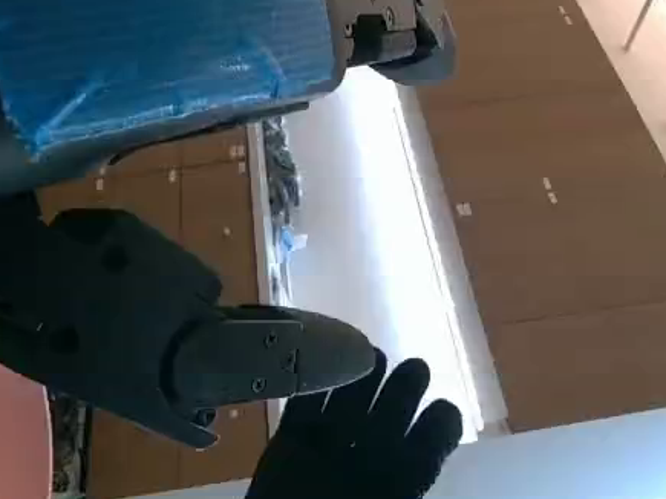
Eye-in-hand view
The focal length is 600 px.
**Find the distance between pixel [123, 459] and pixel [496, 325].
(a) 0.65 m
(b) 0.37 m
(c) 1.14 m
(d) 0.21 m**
(c) 1.14 m

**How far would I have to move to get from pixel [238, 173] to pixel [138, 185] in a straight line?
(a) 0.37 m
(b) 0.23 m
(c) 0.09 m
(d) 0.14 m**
(a) 0.37 m

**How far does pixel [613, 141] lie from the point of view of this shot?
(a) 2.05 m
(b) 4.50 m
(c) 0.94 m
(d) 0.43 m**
(a) 2.05 m

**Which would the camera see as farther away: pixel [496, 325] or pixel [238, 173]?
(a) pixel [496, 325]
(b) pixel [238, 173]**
(b) pixel [238, 173]

